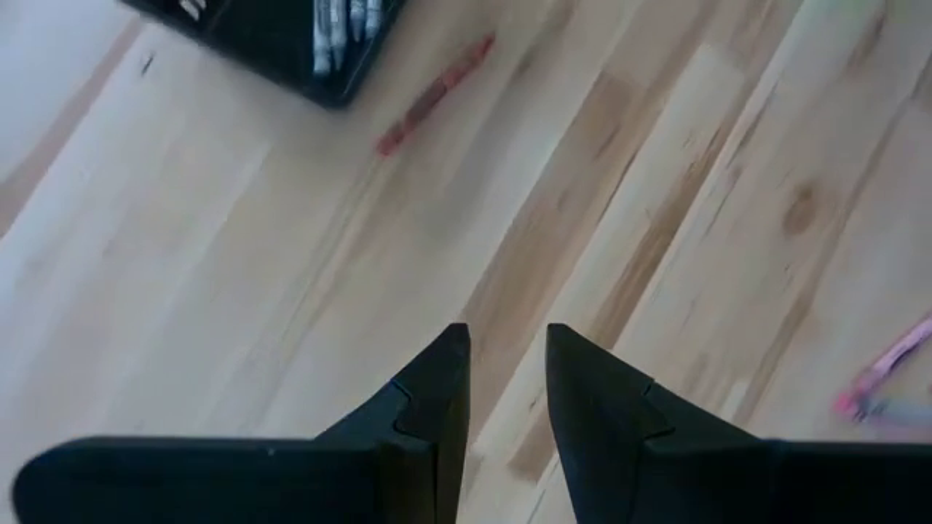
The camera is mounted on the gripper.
<question>Left of the end effector or right of it, where's the red crayon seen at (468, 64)? Format: JSON</question>
<answer>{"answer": "left"}</answer>
<question>What forward distance along the gripper's pointing direction separates the fingertips from the red crayon (centimetres)? Format: JSON</question>
<answer>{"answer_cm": 19.4}</answer>
